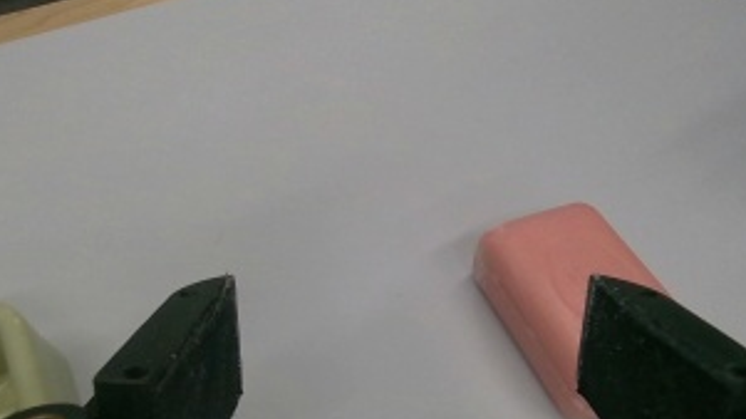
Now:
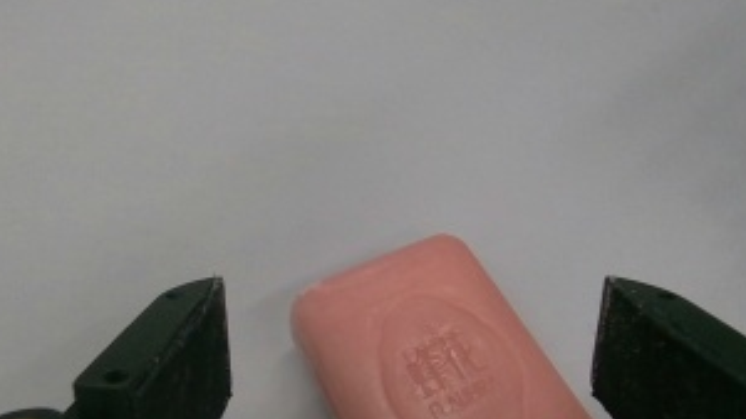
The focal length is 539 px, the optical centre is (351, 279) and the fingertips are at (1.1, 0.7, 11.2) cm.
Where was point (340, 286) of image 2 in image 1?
[515, 227]
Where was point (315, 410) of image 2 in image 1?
[486, 317]
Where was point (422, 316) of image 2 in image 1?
[573, 249]
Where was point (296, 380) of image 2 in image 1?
[471, 296]
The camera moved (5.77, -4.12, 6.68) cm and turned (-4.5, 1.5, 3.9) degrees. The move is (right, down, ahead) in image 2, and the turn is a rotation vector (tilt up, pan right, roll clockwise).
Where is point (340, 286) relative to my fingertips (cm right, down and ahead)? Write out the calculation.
In image 1: (515, 227)
Lens distortion: small
With the camera's turn undone = (515, 227) rotated by (4.5, -1.5, -3.9) degrees = (496, 174)
Parallax in x = 496 - 340 = 156 px
Pixels from centre = 496 - 351 = 145 px
Depth = (focal length * move right - pixels from centre * move ahead) / parallax = (539 * 5.77 - 145 * 6.68) / 156 = (3110.03 - 968.6) / 156 = 2141.43 / 156 = 13.7 cm
Right of the camera = (x - centre x) * depth / focal length = (340 - 351) * 13.7 / 539 = -0.3 cm
Down from the camera = (y - centre y) * depth / focal length = (286 - 279) * 13.7 / 539 = 0.2 cm
From the fingertips = (right, down, depth) - fingertips = (-0.3, 0.2, 13.7) - (1.1, 0.7, 11.2) = (-1.4, -0.5, 2.5) cm
Would closing now pinch that exact spot? no
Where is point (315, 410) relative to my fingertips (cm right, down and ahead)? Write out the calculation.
In image 1: (486, 317)
Lens distortion: small
With the camera's turn undone = (486, 317) rotated by (4.5, -1.5, -3.9) degrees = (472, 266)
Parallax in x = 472 - 315 = 157 px
Pixels from centre = 472 - 351 = 121 px
Depth = (focal length * move right - pixels from centre * move ahead) / parallax = (539 * 5.77 - 121 * 6.68) / 157 = (3110.03 - 808.28) / 157 = 2301.75 / 157 = 14.7 cm
Right of the camera = (x - centre x) * depth / focal length = (315 - 351) * 14.7 / 539 = -1.0 cm
Down from the camera = (y - centre y) * depth / focal length = (410 - 279) * 14.7 / 539 = 3.6 cm
From the fingertips = (right, down, depth) - fingertips = (-1.0, 3.6, 14.7) - (1.1, 0.7, 11.2) = (-2.1, 2.9, 3.5) cm
Would closing now pinch that exact spot? no
